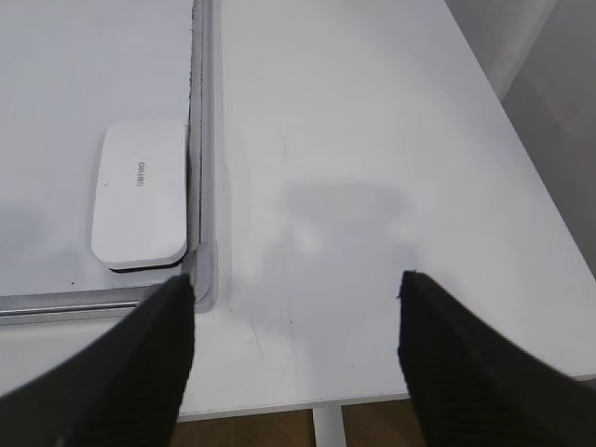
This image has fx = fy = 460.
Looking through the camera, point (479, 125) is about 449 mm away.
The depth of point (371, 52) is 505 mm.
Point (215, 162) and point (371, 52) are 228 mm apart.
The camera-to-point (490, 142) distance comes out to 435 mm.
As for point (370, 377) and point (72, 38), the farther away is point (72, 38).
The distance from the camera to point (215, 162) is 396 mm.
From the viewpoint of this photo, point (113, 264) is 297 mm away.
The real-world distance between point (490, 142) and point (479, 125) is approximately 24 mm.
